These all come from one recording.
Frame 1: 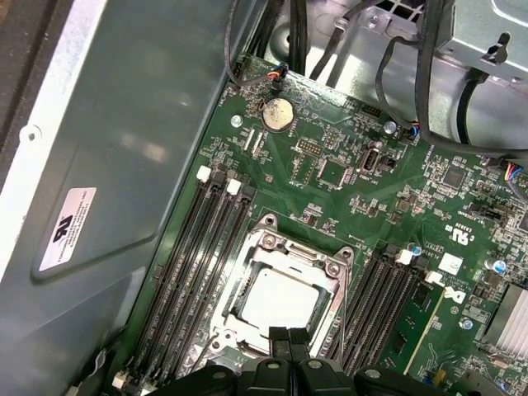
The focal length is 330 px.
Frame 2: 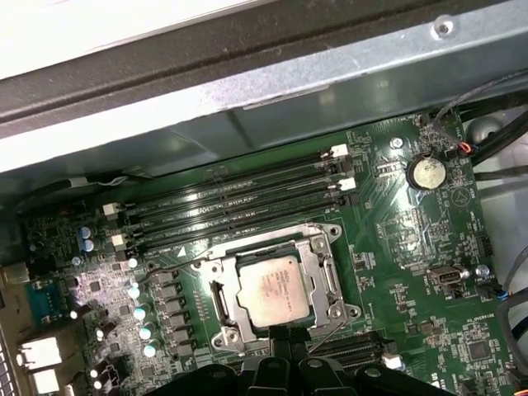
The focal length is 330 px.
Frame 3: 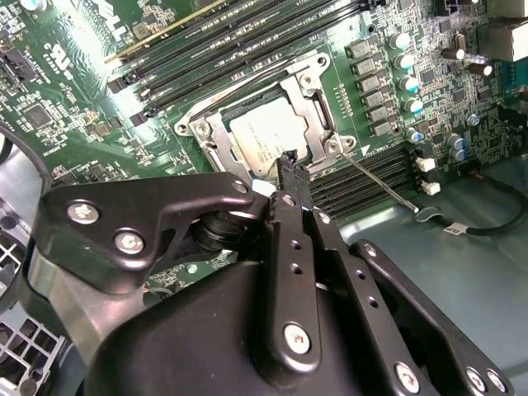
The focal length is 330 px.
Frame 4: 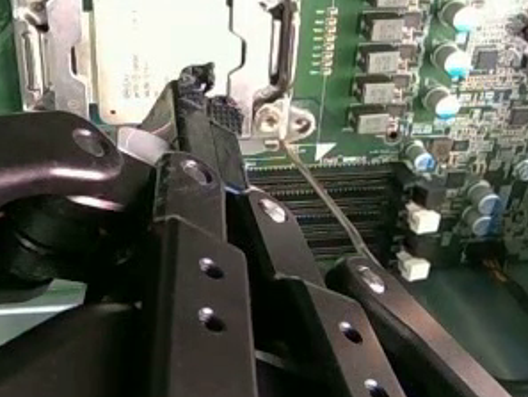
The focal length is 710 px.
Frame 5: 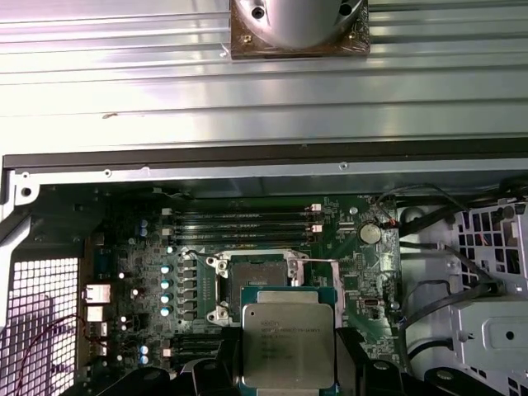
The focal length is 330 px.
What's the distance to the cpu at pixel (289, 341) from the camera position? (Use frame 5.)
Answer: 138 millimetres
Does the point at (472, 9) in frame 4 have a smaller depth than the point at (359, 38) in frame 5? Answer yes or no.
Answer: Yes
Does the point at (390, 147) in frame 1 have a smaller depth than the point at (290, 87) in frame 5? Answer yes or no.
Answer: Yes
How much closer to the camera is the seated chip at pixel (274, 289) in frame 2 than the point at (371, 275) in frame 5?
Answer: 113 millimetres
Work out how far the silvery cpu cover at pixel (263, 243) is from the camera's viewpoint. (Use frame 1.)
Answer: 215 millimetres
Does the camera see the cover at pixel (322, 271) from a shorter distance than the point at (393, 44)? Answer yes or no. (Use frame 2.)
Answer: No
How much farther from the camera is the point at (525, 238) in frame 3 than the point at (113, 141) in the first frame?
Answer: 65 millimetres
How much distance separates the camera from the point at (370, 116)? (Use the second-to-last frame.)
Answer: 232 millimetres
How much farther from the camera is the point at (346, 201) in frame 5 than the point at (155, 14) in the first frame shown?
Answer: 225 millimetres
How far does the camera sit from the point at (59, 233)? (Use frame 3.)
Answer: 67 millimetres
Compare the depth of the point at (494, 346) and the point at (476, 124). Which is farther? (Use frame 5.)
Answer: The point at (476, 124)
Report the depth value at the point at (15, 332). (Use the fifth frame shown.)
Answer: 226 millimetres
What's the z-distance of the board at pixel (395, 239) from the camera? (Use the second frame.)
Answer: 213 millimetres
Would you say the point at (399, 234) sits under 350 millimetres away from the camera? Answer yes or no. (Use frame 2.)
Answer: Yes
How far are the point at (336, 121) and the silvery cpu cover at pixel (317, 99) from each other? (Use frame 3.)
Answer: 20 millimetres
